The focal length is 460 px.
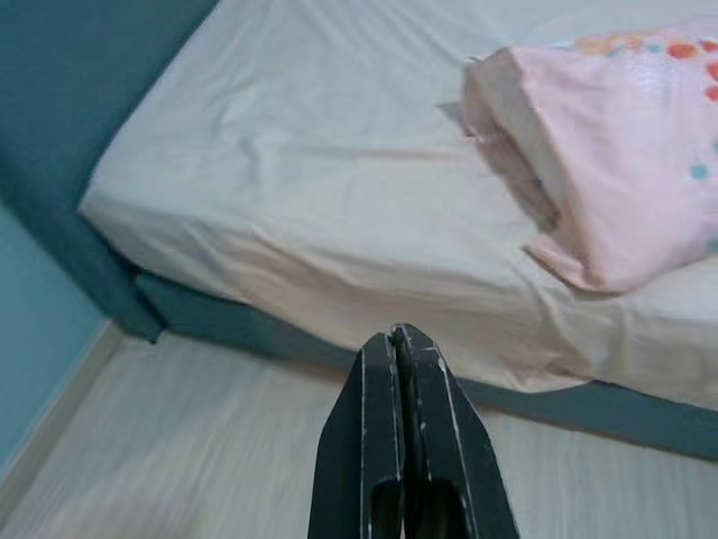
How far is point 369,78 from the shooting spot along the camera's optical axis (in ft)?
2.577

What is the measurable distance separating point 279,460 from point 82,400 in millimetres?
406

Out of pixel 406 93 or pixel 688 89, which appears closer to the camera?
pixel 688 89

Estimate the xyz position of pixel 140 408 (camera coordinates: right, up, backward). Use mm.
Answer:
(-422, -263, -877)

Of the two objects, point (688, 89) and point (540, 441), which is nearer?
point (688, 89)

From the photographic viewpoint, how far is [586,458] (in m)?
0.819

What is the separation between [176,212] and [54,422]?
1.719 feet

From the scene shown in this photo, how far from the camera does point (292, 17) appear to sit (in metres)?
0.890

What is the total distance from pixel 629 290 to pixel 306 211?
15.98 inches

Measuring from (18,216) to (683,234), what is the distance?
90.2cm

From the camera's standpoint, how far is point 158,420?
864mm

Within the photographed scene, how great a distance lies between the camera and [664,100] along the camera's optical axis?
21.67 inches

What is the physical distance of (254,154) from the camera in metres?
0.673

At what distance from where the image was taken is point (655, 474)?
80.8 cm

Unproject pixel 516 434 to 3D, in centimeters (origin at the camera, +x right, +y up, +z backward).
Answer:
(28.5, -30.0, -84.1)

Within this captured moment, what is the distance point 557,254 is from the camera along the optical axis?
0.564 meters

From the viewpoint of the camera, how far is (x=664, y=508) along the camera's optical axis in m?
0.779

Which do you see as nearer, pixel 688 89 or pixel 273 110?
pixel 688 89

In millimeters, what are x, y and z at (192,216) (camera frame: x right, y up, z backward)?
(-226, 73, -614)

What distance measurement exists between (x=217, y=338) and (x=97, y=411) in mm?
258

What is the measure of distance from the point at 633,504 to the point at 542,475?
15.4cm
